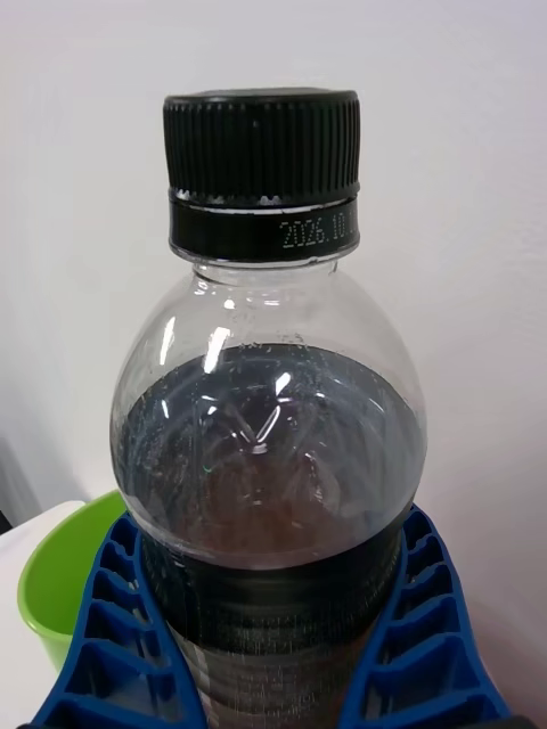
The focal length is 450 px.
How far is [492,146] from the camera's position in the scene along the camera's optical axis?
179 millimetres

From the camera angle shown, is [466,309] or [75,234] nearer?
[466,309]

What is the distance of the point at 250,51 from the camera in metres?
0.23

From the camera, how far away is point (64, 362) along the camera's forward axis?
622mm

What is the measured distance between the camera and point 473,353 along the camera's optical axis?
0.22m

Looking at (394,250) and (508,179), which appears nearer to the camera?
(508,179)

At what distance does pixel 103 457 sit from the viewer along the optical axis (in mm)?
658

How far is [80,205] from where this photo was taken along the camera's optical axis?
0.41 meters

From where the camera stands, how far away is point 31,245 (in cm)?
54.4

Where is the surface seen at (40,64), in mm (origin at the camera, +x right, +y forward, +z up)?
(-193, 375, 258)

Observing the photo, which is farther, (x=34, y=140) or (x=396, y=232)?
(x=34, y=140)

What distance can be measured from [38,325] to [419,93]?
607 mm

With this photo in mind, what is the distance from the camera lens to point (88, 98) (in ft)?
1.13

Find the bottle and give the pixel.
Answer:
[267,457]

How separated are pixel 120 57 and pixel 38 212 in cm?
24.9

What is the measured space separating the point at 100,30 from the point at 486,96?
27.1cm

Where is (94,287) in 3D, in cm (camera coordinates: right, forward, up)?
(-18.0, 46.0, 8.3)

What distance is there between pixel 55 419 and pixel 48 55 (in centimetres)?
56.8
